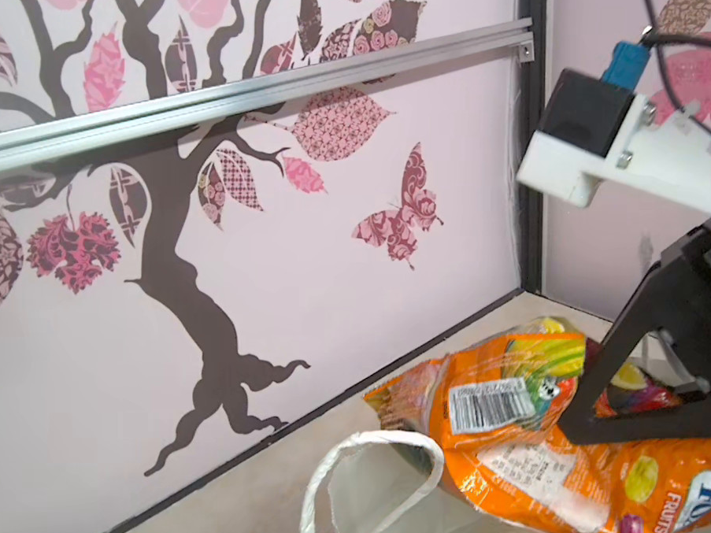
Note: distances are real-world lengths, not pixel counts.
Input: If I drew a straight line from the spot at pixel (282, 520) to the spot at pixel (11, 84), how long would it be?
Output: 495 mm
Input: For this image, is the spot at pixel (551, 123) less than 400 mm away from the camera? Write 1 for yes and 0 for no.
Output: 1
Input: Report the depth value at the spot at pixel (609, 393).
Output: 225 mm
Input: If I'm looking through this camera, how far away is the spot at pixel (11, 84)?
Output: 519 mm
